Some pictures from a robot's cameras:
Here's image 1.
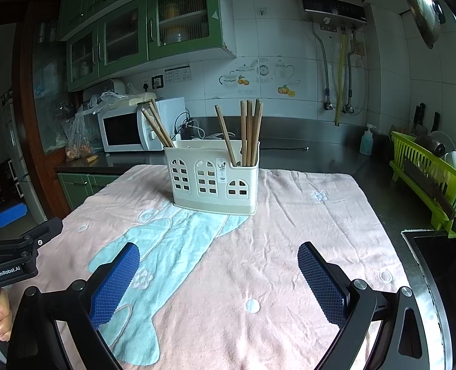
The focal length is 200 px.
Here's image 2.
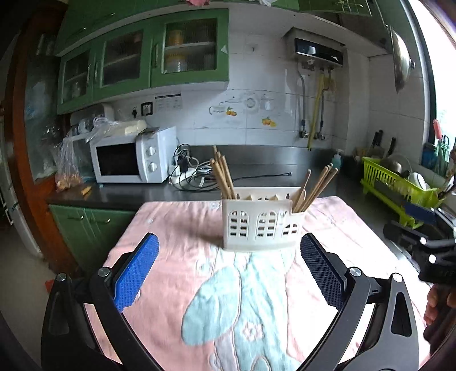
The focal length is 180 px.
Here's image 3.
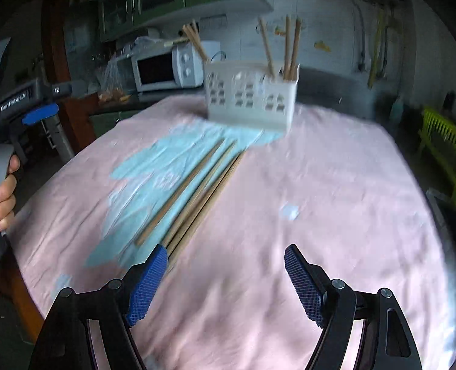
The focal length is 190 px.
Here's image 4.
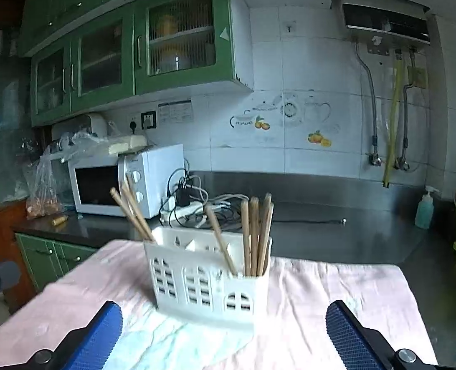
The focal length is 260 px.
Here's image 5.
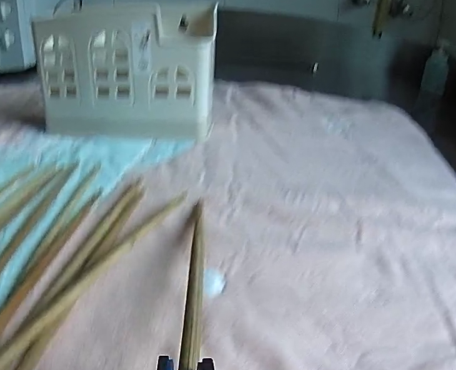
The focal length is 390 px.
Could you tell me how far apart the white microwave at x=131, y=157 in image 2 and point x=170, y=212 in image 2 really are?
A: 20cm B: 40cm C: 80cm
B: 40cm
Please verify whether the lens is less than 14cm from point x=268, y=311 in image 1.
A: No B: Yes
A: No
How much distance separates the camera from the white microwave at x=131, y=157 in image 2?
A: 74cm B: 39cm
A: 74cm
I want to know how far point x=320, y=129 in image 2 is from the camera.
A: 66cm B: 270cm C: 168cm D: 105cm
D: 105cm
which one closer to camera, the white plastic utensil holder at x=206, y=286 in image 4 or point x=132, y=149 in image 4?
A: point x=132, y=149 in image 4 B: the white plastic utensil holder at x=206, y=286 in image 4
B: the white plastic utensil holder at x=206, y=286 in image 4
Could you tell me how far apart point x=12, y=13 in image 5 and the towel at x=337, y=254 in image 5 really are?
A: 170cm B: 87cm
B: 87cm
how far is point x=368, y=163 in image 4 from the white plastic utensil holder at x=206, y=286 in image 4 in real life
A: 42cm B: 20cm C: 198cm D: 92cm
D: 92cm
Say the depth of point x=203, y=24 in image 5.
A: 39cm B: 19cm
A: 39cm
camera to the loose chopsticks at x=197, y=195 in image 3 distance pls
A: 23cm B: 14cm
A: 23cm
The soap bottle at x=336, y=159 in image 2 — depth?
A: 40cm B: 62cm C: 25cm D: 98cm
D: 98cm
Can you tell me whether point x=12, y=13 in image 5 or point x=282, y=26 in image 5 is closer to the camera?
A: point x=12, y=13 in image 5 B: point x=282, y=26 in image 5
A: point x=12, y=13 in image 5
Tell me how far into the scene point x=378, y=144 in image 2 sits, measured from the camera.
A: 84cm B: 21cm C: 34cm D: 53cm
A: 84cm
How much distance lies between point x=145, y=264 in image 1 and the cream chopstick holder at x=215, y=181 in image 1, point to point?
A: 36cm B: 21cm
B: 21cm
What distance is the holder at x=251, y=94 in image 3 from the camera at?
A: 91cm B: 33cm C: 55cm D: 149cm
B: 33cm
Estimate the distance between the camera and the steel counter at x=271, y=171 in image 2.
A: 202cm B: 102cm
B: 102cm
